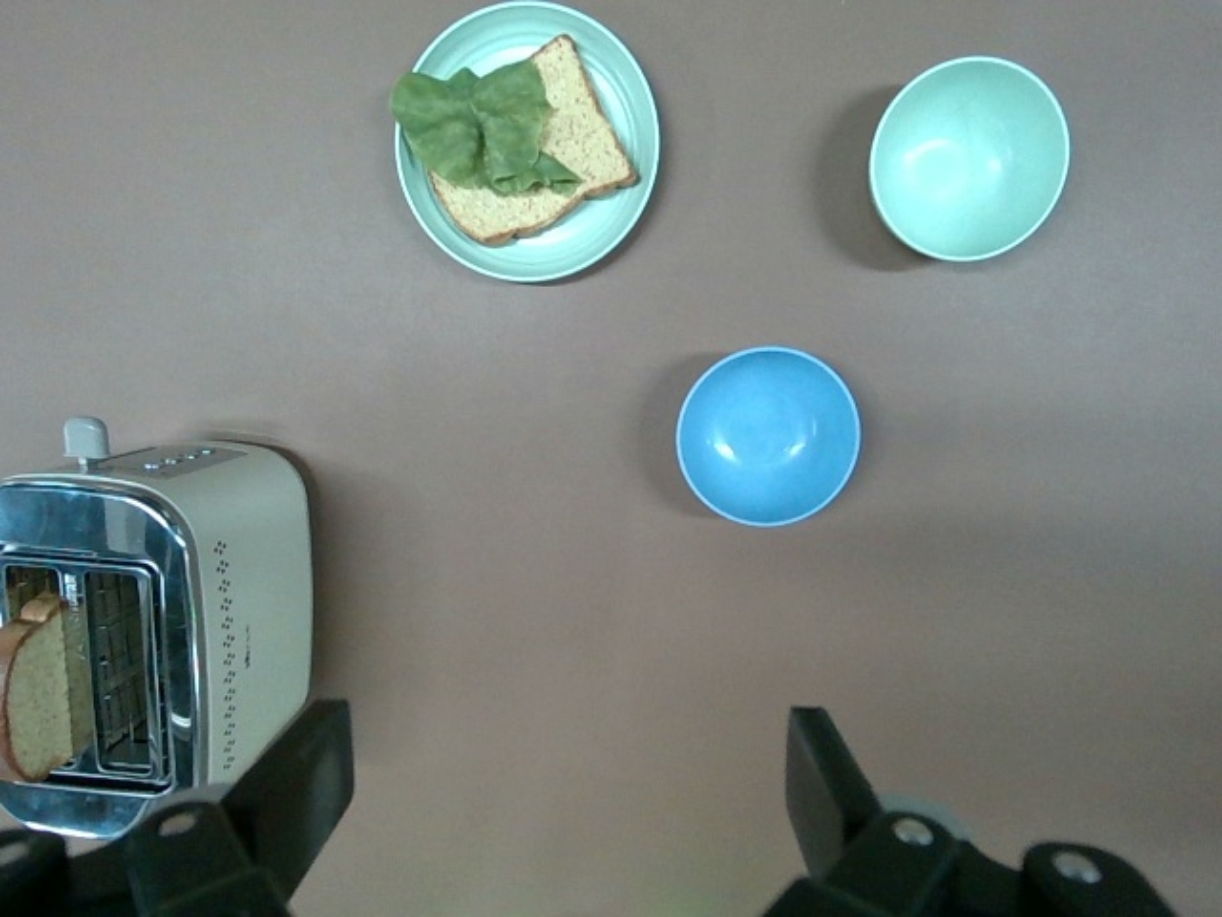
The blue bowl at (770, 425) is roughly 13.7 cm across.
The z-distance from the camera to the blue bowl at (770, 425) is 59.8 cm.
